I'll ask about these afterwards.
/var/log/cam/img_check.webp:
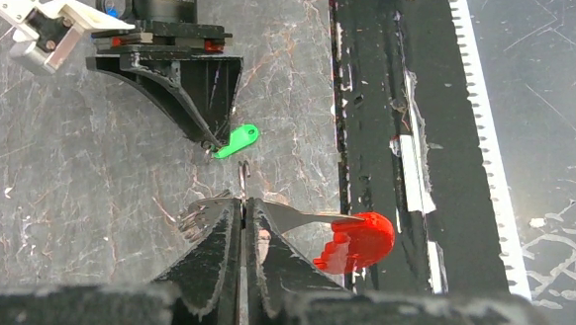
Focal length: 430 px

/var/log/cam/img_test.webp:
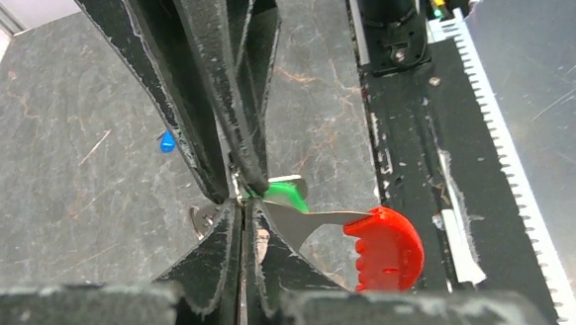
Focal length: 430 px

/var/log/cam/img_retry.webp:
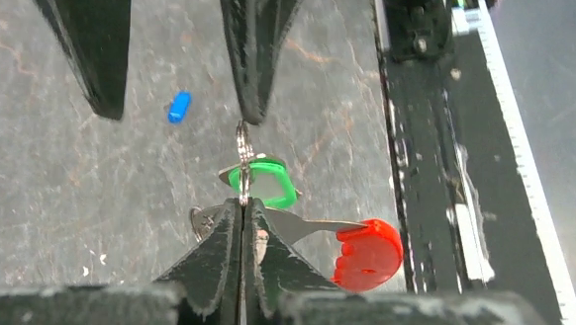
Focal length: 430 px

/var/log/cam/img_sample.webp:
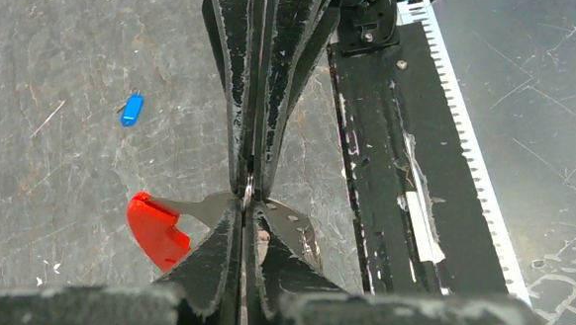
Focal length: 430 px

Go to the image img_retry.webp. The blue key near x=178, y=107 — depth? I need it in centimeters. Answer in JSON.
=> {"result_cm": 55.2}
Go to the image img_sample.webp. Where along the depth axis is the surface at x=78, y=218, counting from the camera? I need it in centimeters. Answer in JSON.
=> {"result_cm": 48.1}
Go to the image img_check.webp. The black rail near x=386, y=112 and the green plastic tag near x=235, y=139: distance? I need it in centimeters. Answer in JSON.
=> {"result_cm": 14.0}
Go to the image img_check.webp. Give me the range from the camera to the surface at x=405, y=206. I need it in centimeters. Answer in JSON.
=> {"result_cm": 36.5}
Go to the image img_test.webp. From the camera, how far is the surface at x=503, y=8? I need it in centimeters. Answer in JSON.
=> {"result_cm": 53.0}
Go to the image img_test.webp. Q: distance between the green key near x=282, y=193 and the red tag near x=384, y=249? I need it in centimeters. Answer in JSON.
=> {"result_cm": 5.7}
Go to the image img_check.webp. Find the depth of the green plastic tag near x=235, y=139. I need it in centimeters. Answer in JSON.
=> {"result_cm": 39.9}
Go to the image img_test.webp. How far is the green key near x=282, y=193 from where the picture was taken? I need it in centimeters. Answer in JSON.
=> {"result_cm": 16.1}
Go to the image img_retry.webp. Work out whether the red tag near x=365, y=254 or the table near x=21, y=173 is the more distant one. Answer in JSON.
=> {"result": "table"}
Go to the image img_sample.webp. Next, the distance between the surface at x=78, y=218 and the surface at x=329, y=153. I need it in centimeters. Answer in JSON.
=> {"result_cm": 29.9}
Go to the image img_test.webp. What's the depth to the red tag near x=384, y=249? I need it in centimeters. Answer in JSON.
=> {"result_cm": 18.7}
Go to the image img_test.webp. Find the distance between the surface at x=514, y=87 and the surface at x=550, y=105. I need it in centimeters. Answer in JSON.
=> {"result_cm": 3.8}
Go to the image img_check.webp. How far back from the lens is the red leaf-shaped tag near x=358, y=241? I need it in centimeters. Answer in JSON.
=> {"result_cm": 19.0}
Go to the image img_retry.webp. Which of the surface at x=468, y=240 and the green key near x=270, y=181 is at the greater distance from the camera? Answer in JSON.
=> {"result": "surface at x=468, y=240"}
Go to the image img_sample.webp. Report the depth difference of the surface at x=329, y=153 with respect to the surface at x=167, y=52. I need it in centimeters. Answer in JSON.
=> {"result_cm": -11.1}
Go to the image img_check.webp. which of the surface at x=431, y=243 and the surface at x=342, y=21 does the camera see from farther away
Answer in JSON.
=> {"result": "surface at x=342, y=21"}
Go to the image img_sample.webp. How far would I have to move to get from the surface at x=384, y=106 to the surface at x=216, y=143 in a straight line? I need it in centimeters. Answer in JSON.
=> {"result_cm": 19.6}
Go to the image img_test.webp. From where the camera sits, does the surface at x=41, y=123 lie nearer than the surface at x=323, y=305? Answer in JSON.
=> {"result": false}
